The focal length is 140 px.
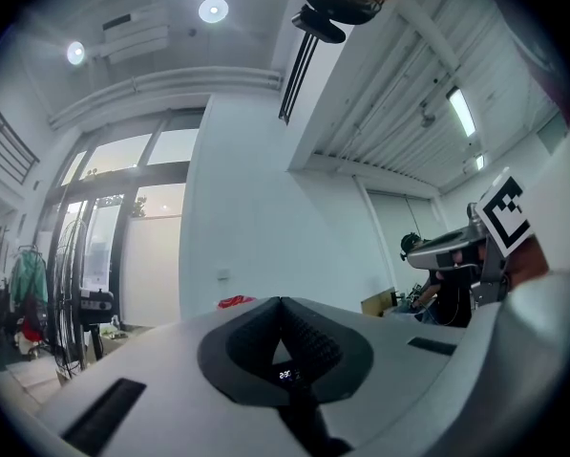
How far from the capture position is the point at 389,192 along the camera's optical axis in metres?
2.76

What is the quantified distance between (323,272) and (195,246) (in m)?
1.31

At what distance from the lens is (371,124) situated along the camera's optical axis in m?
1.56

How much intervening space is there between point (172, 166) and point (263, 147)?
54.60 inches

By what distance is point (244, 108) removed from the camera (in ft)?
7.15

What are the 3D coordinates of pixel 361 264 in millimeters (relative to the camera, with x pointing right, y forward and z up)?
(955, 1665, -448)

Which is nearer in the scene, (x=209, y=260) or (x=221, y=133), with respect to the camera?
(x=209, y=260)

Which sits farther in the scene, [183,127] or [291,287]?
[183,127]

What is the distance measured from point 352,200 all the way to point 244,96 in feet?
10.21

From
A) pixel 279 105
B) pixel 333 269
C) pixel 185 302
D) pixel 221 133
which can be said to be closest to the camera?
pixel 185 302

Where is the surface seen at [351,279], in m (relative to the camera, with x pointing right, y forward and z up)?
(0.780, 1.550, -0.594)

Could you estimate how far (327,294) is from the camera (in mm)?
1407

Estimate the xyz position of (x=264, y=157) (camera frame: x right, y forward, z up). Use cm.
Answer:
(-26.7, 182.2, 97.3)

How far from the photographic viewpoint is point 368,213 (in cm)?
202.0

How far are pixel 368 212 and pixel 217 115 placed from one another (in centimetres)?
296.4

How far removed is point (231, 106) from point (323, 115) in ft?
6.81

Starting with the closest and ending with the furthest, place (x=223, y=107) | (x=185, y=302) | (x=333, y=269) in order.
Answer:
(x=185, y=302)
(x=333, y=269)
(x=223, y=107)

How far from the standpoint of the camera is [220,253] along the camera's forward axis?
125.1 centimetres

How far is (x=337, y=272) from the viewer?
5.015 ft

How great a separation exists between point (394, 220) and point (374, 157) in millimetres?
1295

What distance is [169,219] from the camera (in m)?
1.51

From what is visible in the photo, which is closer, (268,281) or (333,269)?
(268,281)

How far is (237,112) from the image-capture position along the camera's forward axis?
207.6 cm
